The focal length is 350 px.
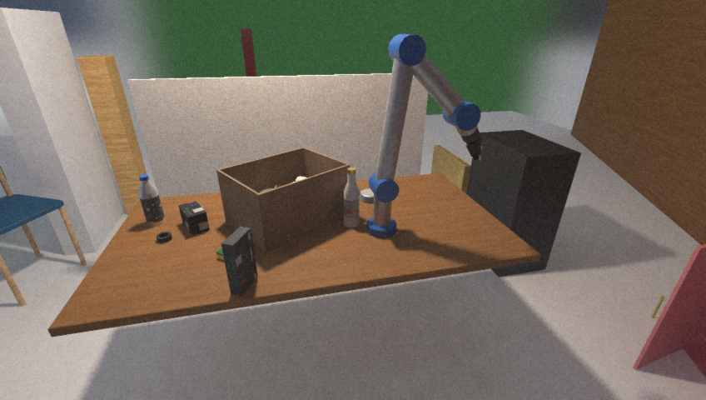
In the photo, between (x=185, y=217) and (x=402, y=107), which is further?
(x=185, y=217)

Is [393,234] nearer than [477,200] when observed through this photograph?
Yes

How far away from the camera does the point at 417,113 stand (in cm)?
198.1

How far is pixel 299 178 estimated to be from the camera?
4.864 ft

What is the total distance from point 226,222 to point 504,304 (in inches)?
61.62

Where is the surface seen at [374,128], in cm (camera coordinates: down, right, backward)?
(-40.1, 12.0, -196.0)

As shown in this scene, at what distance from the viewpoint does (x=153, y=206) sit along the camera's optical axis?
4.336ft

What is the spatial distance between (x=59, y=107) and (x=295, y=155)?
1.74m

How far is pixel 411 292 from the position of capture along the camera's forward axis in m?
2.06

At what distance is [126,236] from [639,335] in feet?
7.94

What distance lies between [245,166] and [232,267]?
0.52 meters

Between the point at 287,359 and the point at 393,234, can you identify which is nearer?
the point at 393,234

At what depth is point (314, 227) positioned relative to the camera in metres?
1.32

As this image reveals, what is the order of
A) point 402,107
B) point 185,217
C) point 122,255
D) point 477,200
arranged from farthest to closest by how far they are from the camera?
point 477,200 > point 185,217 > point 122,255 > point 402,107

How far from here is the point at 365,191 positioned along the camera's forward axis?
1.57 meters

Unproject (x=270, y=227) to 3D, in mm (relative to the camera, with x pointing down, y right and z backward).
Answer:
(94, -279, -1174)

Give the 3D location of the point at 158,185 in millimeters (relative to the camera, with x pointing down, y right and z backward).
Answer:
(-76, -1017, -1821)

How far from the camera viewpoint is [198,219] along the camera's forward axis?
1.28 meters

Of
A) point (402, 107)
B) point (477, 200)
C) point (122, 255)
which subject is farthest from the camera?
point (477, 200)

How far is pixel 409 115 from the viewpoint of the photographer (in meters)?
1.97

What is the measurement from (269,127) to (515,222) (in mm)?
1484

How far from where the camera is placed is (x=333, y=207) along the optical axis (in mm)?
1362

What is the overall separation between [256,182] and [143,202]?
1.369 ft
